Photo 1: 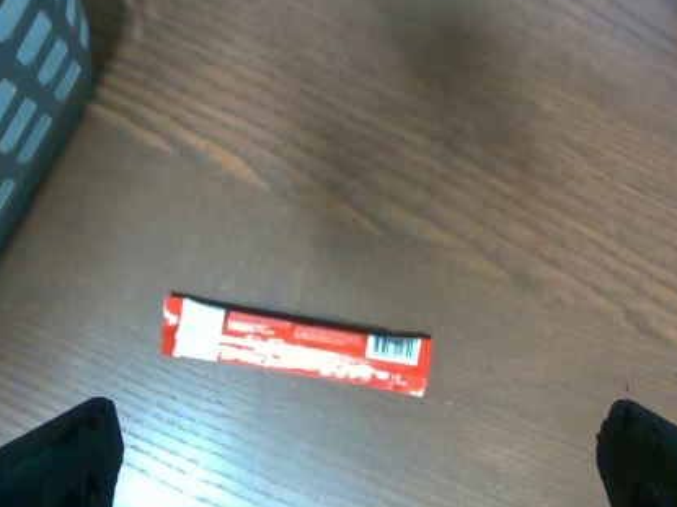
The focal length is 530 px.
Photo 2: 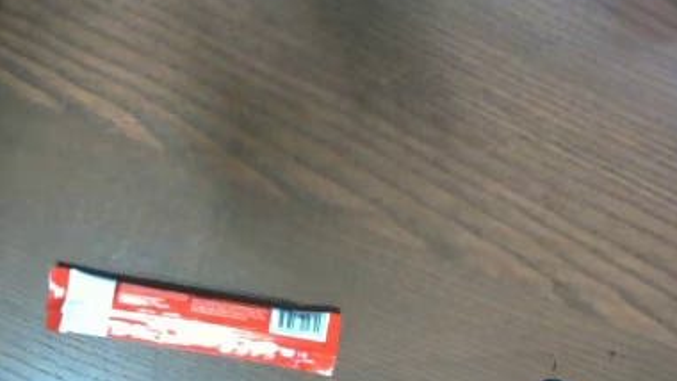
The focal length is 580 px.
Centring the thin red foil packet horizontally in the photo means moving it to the right.
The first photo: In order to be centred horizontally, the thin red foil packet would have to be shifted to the right.
